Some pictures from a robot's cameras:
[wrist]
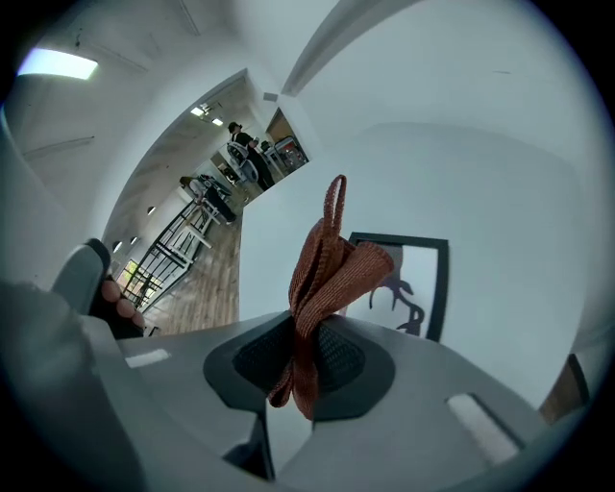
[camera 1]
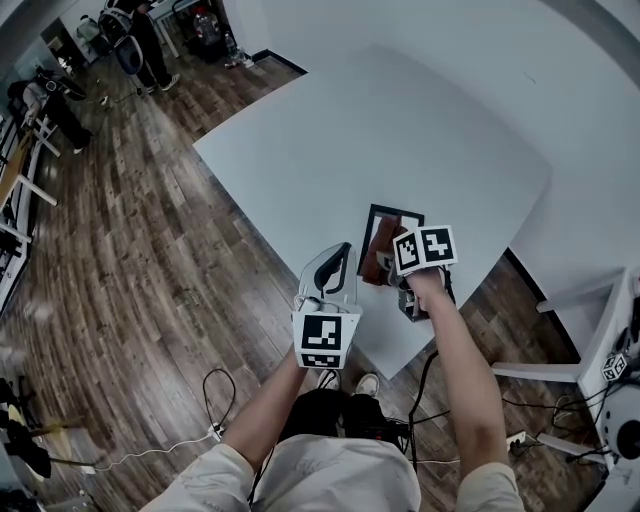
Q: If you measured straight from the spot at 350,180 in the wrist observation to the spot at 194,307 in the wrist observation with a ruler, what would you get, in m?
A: approx. 2.583 m
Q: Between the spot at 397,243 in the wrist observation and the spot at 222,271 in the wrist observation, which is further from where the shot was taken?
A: the spot at 222,271 in the wrist observation
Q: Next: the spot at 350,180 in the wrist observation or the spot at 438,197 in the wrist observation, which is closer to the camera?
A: the spot at 438,197 in the wrist observation
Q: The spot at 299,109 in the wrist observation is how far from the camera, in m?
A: approx. 1.583 m
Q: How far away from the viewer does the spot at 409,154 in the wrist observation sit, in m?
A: approx. 0.342 m
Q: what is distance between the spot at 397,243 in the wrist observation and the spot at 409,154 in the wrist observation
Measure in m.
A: approx. 0.351 m
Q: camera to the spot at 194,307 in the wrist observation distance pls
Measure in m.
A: approx. 1.775 m
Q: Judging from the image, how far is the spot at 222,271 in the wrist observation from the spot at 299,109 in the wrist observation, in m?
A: approx. 2.582 m
